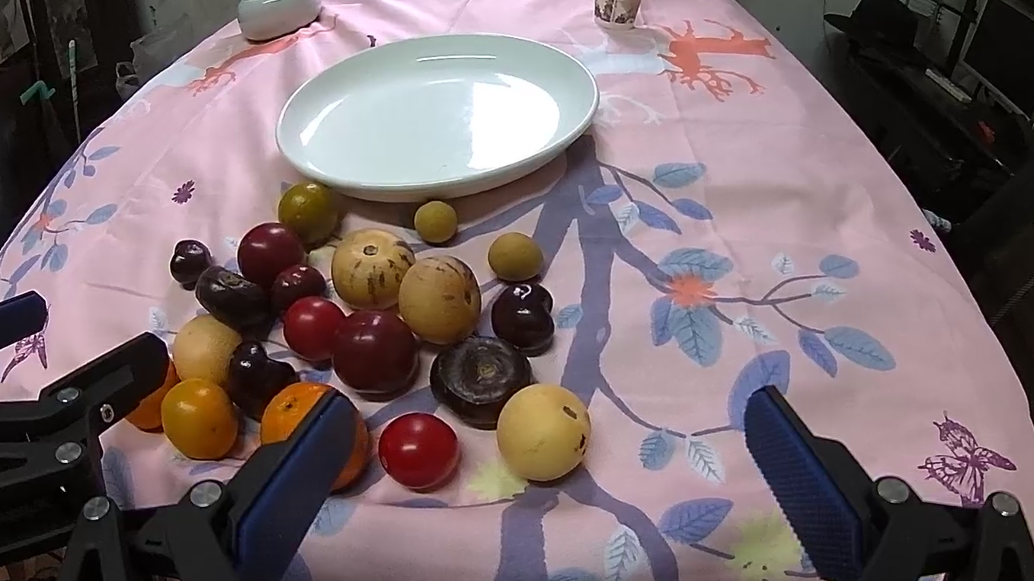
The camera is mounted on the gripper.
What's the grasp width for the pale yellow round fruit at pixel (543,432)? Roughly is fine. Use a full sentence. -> Edge to edge, the pale yellow round fruit at pixel (543,432) spans 4 centimeters.
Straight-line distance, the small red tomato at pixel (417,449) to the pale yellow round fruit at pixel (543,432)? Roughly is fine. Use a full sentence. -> The straight-line distance between the small red tomato at pixel (417,449) and the pale yellow round fruit at pixel (543,432) is 5 centimeters.
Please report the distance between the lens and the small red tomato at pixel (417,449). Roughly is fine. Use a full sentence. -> The small red tomato at pixel (417,449) appears at a camera distance of 16 centimeters.
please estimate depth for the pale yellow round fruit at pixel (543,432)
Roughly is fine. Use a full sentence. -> The estimated depth of the pale yellow round fruit at pixel (543,432) from the camera is 17 centimeters.
